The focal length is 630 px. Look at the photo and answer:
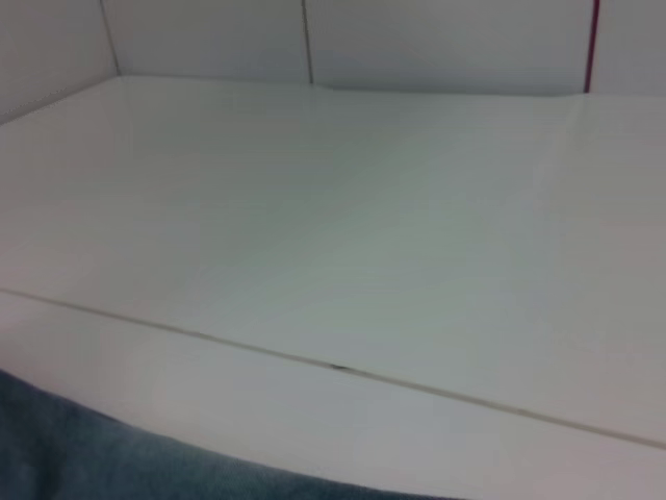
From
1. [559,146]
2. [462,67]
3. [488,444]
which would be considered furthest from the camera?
[462,67]

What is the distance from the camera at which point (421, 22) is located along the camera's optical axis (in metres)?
0.887

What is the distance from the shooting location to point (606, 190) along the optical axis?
605 millimetres

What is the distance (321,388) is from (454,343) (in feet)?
0.314

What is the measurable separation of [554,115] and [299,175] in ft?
1.119

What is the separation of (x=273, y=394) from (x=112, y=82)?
2.886 ft

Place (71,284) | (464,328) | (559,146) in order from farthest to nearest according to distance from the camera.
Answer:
1. (559,146)
2. (71,284)
3. (464,328)

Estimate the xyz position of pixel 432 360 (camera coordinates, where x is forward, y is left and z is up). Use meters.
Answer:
(0.411, -0.060, -0.071)

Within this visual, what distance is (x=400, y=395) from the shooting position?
1.263 feet

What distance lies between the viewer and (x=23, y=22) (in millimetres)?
944

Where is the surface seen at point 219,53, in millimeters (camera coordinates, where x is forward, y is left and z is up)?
(1040, 197, 324)

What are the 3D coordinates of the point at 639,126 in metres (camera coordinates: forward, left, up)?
(0.743, -0.350, 0.146)

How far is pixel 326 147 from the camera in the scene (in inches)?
30.23

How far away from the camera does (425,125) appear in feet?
2.646

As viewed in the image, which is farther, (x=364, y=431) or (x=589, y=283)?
(x=589, y=283)

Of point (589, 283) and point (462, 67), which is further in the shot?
point (462, 67)

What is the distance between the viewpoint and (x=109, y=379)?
42.3cm

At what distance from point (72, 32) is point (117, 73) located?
0.117m

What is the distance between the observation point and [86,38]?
105.8cm

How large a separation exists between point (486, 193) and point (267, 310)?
267 millimetres

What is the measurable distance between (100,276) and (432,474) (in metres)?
0.343

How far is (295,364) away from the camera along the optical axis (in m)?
0.420
